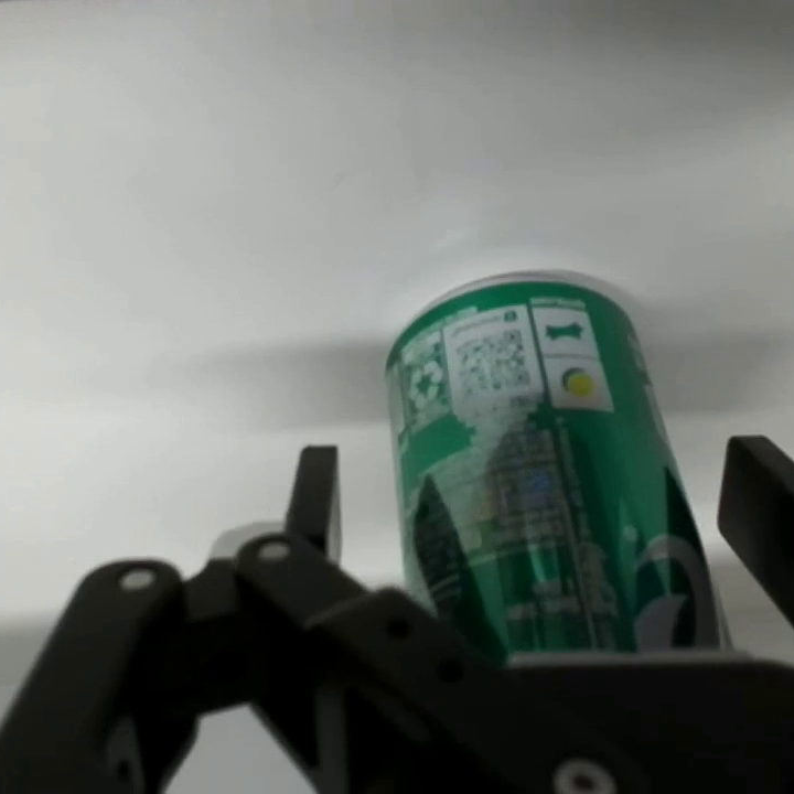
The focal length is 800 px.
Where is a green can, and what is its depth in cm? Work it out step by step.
Pixel: (540, 473)
Opposite edges: (399, 511), (670, 446)
Apparent size = sqrt((670 - 399)**2 + (511 - 446)**2) = 279 px
True size ~ 5.4 cm
Depth = focal length * true size / apparent size = 800 * 5.4 / 279 = 15.5 cm
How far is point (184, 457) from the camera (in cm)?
21.8
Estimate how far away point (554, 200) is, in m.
0.154
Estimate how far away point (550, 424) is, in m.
0.146
